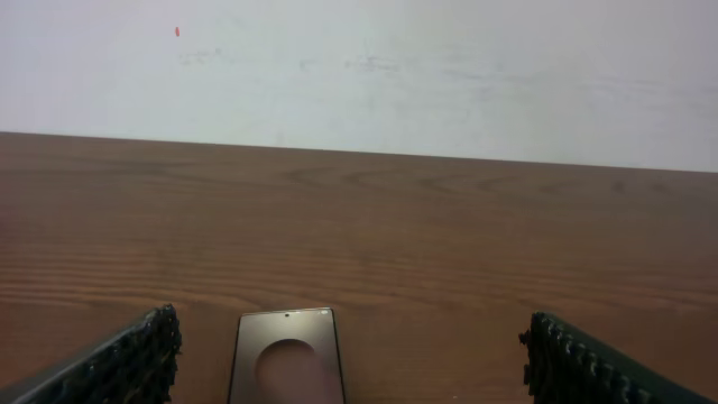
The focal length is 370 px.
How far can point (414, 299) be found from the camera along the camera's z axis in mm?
340

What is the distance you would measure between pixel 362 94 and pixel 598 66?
1.300 ft

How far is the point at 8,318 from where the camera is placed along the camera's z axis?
11.01 inches

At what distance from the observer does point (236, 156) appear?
56.4 centimetres

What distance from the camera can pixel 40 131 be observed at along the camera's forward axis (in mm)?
559

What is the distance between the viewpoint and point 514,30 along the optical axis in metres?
0.56

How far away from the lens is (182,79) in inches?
21.33

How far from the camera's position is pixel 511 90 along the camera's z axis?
604mm

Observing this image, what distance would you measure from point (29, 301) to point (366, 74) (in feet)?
1.57

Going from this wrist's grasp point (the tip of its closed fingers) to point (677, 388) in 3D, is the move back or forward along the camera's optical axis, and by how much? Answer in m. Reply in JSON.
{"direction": "back", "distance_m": 0.036}

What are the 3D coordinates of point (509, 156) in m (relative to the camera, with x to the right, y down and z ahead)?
(0.271, -0.084, 0.666)

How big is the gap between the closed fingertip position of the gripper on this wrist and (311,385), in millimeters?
192

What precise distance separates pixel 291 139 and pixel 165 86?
0.20 m

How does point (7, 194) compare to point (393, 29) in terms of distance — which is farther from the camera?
point (393, 29)

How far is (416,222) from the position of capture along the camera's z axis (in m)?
0.45

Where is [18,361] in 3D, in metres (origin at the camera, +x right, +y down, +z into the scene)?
(-0.238, 0.111, 0.251)

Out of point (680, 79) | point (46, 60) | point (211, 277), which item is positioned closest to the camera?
point (211, 277)

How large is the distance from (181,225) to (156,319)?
0.35m

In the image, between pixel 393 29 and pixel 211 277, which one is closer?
pixel 211 277

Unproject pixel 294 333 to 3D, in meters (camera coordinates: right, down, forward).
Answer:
(-0.052, 0.103, 0.284)

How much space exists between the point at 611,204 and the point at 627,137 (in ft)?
0.69

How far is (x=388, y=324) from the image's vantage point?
0.31 m

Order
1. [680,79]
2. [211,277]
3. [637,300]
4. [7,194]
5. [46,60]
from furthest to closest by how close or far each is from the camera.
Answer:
[680,79], [46,60], [7,194], [637,300], [211,277]

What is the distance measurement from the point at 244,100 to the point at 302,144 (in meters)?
0.11

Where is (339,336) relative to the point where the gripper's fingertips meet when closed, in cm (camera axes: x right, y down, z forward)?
(-1.7, 7.5, 20.2)

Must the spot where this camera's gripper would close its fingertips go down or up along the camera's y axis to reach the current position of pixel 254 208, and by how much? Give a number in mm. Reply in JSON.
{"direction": "up", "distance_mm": 26}

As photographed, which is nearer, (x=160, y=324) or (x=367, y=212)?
(x=160, y=324)
